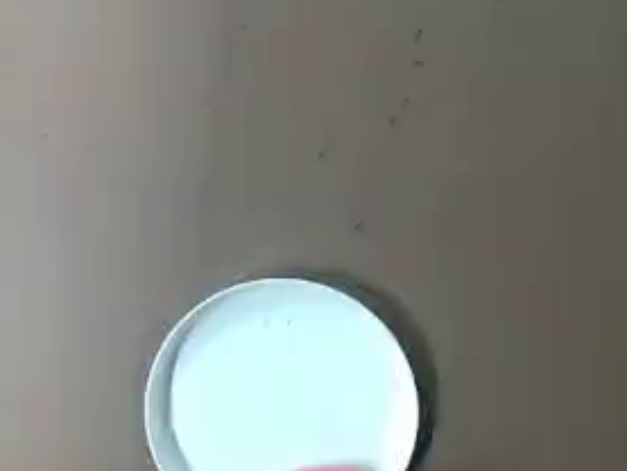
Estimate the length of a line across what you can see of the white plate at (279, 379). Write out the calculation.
True size ≈ 18.4 cm
Edges: (148, 434), (407, 363)
Apparent size = √((407 − 148)² + (434 − 363)²) = 269 px
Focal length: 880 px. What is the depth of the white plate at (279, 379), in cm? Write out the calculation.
Distance from the camera = focal length × true size ÷ apparent size = 880 × 18.4 ÷ 269 = 60.2 cm
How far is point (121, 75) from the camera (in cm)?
60.5
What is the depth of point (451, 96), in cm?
58.9
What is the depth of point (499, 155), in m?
0.589
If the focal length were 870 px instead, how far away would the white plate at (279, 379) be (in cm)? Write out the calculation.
Distance from the camera = focal length × true size ÷ apparent size = 870 × 18.4 ÷ 269 = 59.5 cm
